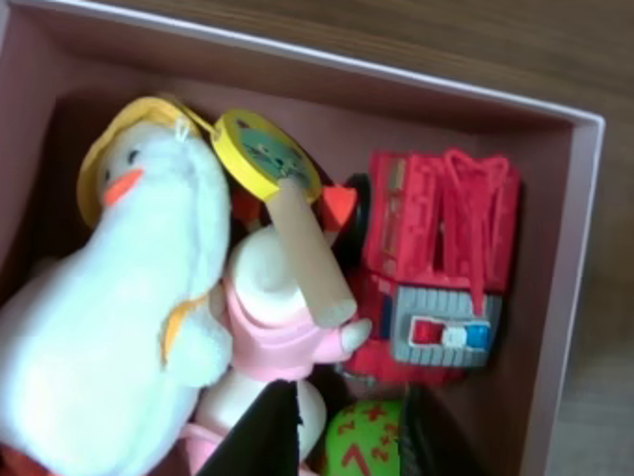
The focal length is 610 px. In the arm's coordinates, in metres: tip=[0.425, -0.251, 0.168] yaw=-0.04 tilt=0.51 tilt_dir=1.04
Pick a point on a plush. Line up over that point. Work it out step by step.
Plush: at (106, 344)
Spot straight below the gripper: (263, 290)
Offset right in the picture ≈ -0.050 m
Offset up in the picture ≈ -0.015 m
Picture right, in the arm's axes = (cos(yaw), sin(yaw)) = (cos(-0.04), sin(-0.04)) = (0.999, -0.040)
Picture up, in the arm's axes = (-sin(yaw), cos(yaw)) = (0.040, 0.999)
Move = offset right · picture right + offset up · picture up = -0.050 · (0.999, -0.040) + (-0.015) · (0.040, 0.999) = (-0.051, -0.013) m
Target = tip + move = (0.425, -0.251) + (-0.051, -0.013) = (0.374, -0.264) m
Distance to move = √((-0.051)² + (-0.013)²) = 0.053 m
Lined up before moving (within 0.02 m)? 0.053 ≥ 0.02, so no
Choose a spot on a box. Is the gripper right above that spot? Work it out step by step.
Box: at (15, 201)
Spot straight below the gripper: (263, 290)
Offset right in the picture ≈ -0.083 m
Offset up in the picture ≈ 0.029 m
Picture right, in the arm's axes = (cos(yaw), sin(yaw)) = (cos(-0.04), sin(-0.04)) = (0.999, -0.040)
Picture up, in the arm's axes = (-sin(yaw), cos(yaw)) = (0.040, 0.999)
Move = offset right · picture right + offset up · picture up = -0.083 · (0.999, -0.040) + 0.029 · (0.040, 0.999) = (-0.082, 0.032) m
Target = tip + move = (0.425, -0.251) + (-0.082, 0.032) = (0.343, -0.219) m
Distance to move = √((-0.082)² + 0.032²) = 0.088 m
Lined up (within 0.02 m)? 0.088 ≥ 0.02, so no
